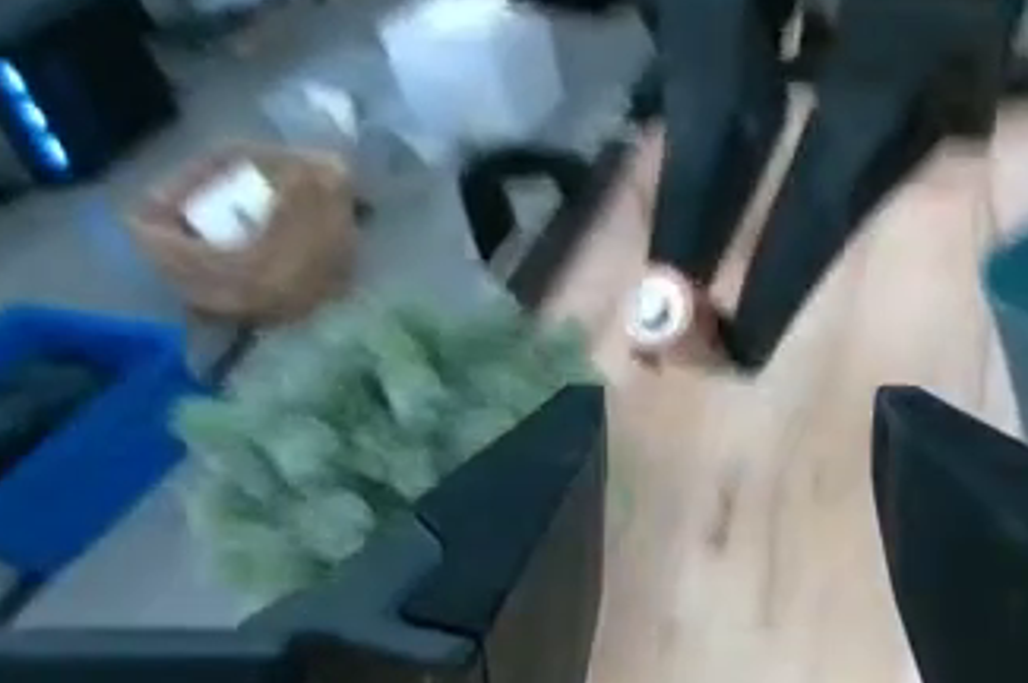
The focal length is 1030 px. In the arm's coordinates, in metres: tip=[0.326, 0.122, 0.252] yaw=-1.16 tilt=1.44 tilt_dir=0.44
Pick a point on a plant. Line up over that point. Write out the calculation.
Plant: at (374, 412)
Spot straight below the gripper: below the image
Offset right in the image ≈ -0.129 m
Offset up in the image ≈ 0.179 m
Image right, in the arm's axes = (cos(yaw), sin(yaw)) = (cos(-1.16), sin(-1.16)) = (0.399, -0.917)
Image up, in the arm's axes = (-sin(yaw), cos(yaw)) = (0.917, 0.399)
Move = offset right × image right + offset up × image up = -0.129 × (0.399, -0.917) + 0.179 × (0.917, 0.399) = (0.113, 0.190) m
Goal = tip + move = (0.326, 0.122) + (0.113, 0.190) = (0.439, 0.312) m
Length of the move = √(0.113² + 0.190²) = 0.221 m
Lined up before the move (within 0.02 m)? 0.221 ≥ 0.02, so no
